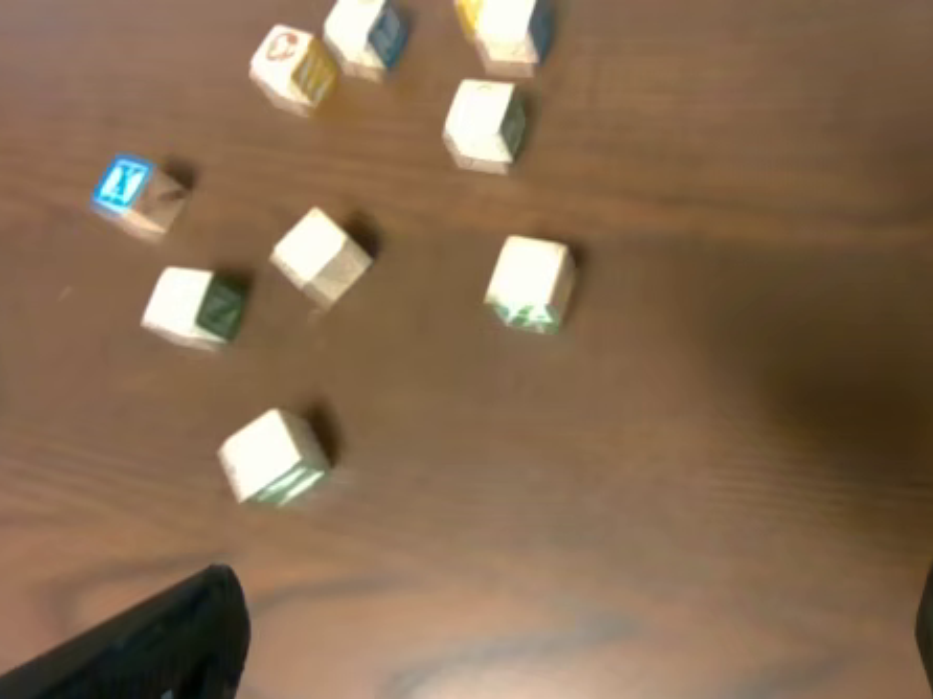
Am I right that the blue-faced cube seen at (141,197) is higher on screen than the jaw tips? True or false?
True.
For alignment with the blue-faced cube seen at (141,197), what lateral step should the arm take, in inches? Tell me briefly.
About 9.6 in left, I think.
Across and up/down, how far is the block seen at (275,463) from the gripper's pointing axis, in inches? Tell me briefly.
You'd move 5.3 in left and 3.7 in down.
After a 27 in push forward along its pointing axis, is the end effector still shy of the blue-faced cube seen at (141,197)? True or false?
false
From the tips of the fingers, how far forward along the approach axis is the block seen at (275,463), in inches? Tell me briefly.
7.6 in more.
